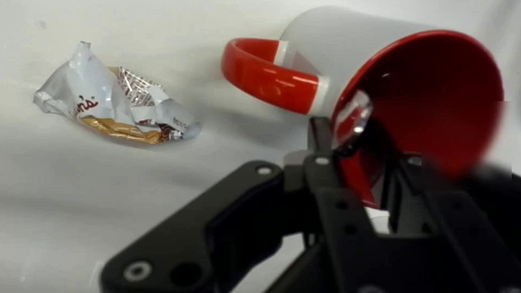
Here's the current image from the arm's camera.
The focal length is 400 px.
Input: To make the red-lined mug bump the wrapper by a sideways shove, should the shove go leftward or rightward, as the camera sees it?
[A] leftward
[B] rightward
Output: A
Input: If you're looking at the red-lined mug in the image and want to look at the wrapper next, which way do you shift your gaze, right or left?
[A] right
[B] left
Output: B
